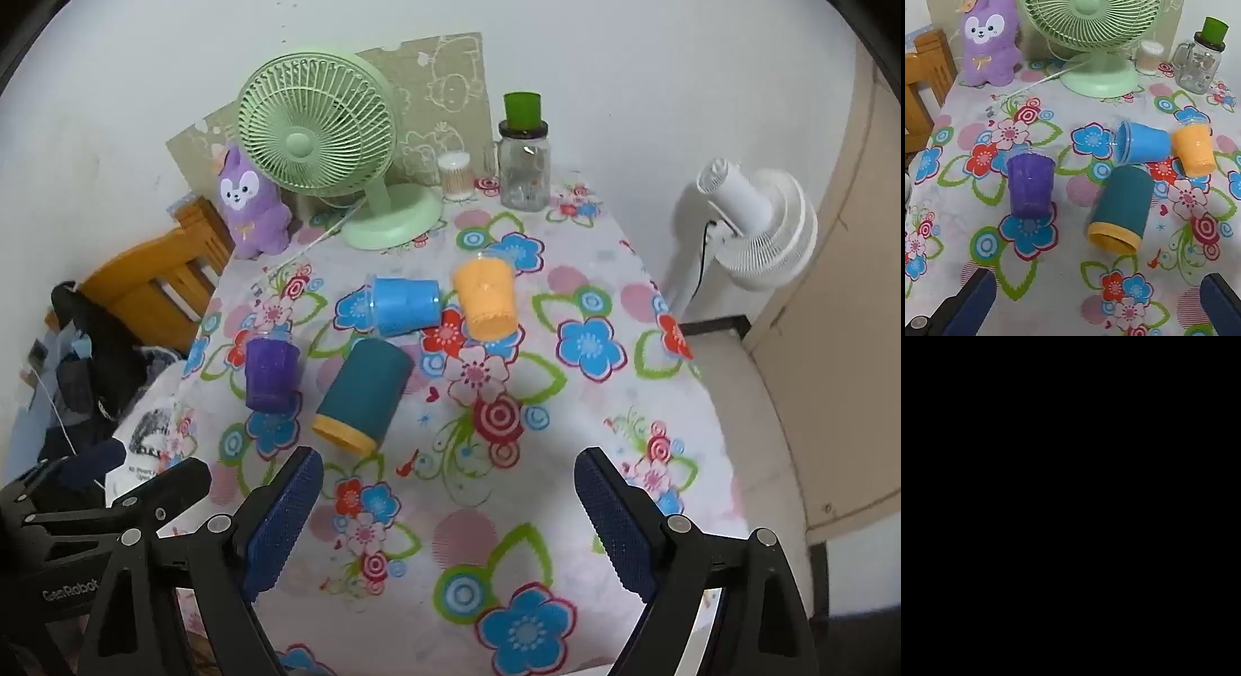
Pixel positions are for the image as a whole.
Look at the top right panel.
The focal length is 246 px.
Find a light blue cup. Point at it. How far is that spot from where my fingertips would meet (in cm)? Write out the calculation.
Where the fingertips would meet: pixel (1095, 263), depth ≈ 13.1 cm
Light blue cup: pixel (1142, 142), depth ≈ 34.5 cm
Ahead = object depth - fingertip depth = 34.5 - 13.1 = 21.4 cm
Right of the fingertips ≈ 6.7 cm
Down from the fingertips ≈ -11.8 cm
Total distance = √(ahead² + right² + down²) = √(21.4² + 6.7² + (-11.8)²) = 25.3 cm
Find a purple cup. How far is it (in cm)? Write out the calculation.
Position in the image: (1030, 184)
Opposite edges: (1008, 184), (1053, 187)
Span in the image = √((1053 - 1008)² + (187 - 184)²) = 45 px
Actual span ≈ 5.9 cm
Distance from the camera = focal length · actual span / span in the image = 246 · 5.9 / 45 = 32.3 cm
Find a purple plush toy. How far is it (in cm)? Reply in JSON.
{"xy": [990, 38], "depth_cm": 38.1}
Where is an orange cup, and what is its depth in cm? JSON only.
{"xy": [1194, 150], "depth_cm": 35.6}
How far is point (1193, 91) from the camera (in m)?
0.509
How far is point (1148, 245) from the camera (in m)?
0.332
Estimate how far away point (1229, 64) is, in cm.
57.7
